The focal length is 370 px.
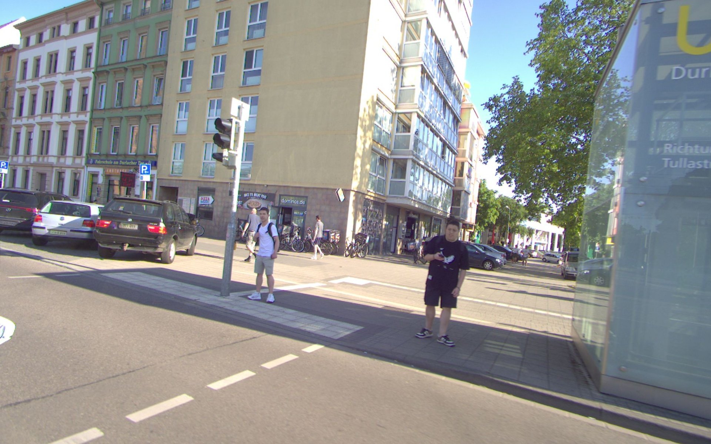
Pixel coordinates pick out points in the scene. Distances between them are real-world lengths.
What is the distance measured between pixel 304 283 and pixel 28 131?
39877 millimetres

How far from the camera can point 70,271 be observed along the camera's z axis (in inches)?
311

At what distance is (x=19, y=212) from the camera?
12467 millimetres

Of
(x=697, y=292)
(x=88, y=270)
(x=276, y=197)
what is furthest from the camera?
(x=276, y=197)

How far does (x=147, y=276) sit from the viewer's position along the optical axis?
8224 mm

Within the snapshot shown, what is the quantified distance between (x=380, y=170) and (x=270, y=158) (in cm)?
649

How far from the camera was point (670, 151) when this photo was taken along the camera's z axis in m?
3.69

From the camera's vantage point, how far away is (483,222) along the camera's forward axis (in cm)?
5857

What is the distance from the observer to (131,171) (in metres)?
26.8

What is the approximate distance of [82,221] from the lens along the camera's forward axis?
1104 cm

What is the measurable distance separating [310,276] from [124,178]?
2120 centimetres

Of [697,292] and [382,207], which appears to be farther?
[382,207]

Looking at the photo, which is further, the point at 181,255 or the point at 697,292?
the point at 181,255

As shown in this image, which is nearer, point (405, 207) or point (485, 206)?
point (405, 207)

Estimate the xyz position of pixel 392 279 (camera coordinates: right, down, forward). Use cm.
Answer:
(118, 153, 1218)

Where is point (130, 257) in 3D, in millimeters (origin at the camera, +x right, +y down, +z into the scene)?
(-6847, 748, 11057)

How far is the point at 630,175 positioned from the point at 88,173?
3582 cm

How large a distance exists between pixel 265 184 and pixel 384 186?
279 inches

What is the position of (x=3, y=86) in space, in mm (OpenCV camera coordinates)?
(-35624, -14157, 36861)

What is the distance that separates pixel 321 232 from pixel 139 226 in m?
7.48

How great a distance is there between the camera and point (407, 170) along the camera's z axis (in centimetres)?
2191

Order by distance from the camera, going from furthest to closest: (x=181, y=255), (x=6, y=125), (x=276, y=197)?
1. (x=6, y=125)
2. (x=276, y=197)
3. (x=181, y=255)

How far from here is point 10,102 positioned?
1422 inches
